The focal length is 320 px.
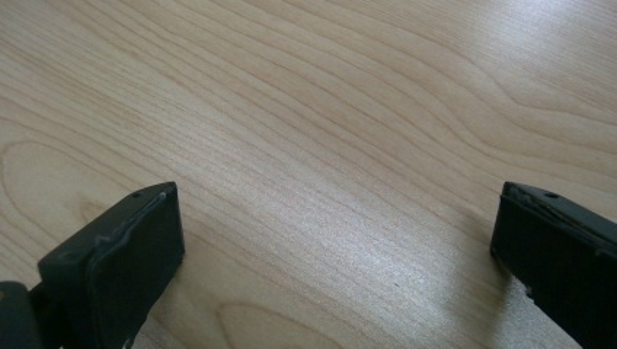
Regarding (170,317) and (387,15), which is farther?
(387,15)

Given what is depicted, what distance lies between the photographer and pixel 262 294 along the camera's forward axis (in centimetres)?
9.0

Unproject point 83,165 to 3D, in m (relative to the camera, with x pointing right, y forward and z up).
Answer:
(-0.079, 0.110, 0.003)

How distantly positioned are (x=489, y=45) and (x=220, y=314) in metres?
0.146

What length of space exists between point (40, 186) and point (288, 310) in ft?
0.307

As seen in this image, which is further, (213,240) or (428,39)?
(428,39)

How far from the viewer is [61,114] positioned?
12.0 centimetres

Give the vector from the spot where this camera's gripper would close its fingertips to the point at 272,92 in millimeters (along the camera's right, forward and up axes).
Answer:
(-23, 11, 38)

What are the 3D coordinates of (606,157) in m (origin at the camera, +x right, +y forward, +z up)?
(0.104, 0.109, 0.006)

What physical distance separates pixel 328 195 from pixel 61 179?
0.298 feet

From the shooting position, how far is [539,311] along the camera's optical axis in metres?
0.088

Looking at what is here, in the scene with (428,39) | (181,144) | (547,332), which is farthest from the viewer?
(428,39)

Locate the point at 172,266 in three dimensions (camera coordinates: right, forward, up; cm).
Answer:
(-3.7, 8.6, -2.5)

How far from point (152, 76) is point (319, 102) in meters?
0.069

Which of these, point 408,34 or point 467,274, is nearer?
point 467,274

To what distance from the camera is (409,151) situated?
0.111 metres

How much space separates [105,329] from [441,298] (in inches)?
3.22

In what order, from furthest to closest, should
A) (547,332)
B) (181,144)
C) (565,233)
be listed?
(181,144)
(547,332)
(565,233)

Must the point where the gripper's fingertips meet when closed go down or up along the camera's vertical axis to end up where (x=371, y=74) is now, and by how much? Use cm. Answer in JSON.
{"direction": "up", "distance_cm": 4.7}

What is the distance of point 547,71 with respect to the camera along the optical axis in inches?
5.02

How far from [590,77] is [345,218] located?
0.383ft

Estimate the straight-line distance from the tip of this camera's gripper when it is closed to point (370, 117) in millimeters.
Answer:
32

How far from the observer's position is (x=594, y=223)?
0.204ft

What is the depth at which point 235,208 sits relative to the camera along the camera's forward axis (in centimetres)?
10.2

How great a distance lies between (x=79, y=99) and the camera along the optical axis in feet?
0.403

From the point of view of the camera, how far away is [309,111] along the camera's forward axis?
0.391 feet

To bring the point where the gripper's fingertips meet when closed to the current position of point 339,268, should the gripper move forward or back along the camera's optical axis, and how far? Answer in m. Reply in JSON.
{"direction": "back", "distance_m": 0.019}
